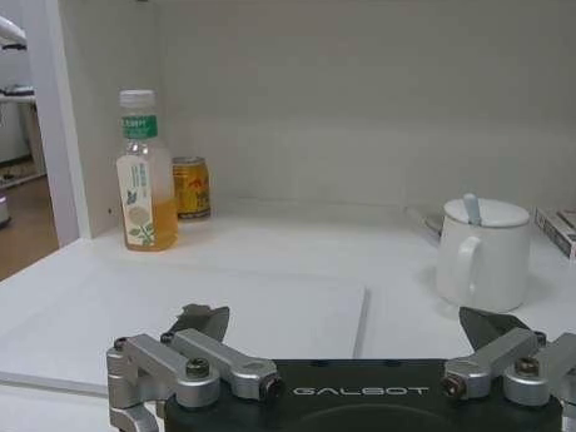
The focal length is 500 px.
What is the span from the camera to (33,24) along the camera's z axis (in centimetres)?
87.6

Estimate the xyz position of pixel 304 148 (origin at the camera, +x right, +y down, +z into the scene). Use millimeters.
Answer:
(29, -113, 820)

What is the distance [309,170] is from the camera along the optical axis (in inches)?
32.71

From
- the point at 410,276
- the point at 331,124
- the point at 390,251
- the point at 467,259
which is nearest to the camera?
the point at 467,259

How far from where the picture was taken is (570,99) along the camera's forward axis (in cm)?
69.6

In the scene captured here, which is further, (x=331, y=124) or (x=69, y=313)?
(x=331, y=124)

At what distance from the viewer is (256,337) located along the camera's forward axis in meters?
0.431

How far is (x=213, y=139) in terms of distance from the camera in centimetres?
85.6

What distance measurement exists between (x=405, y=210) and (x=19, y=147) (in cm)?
434.6

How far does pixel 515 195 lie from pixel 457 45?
0.252 metres

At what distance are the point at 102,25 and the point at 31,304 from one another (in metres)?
0.384

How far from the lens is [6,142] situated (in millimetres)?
4188

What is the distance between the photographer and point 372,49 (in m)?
0.743

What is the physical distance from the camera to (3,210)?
9.515 ft

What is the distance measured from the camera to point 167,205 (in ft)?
2.118

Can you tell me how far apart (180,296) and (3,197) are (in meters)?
2.850

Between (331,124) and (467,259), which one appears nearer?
(467,259)

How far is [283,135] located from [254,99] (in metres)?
0.076

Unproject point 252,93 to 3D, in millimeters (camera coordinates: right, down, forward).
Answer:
(-58, -202, 813)

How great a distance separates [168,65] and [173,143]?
132 millimetres

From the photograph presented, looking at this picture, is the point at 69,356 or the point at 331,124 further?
the point at 331,124

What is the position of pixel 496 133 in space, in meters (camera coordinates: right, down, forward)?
(0.322, -0.128, 0.737)

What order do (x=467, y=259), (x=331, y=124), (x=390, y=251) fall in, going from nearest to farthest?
1. (x=467, y=259)
2. (x=390, y=251)
3. (x=331, y=124)
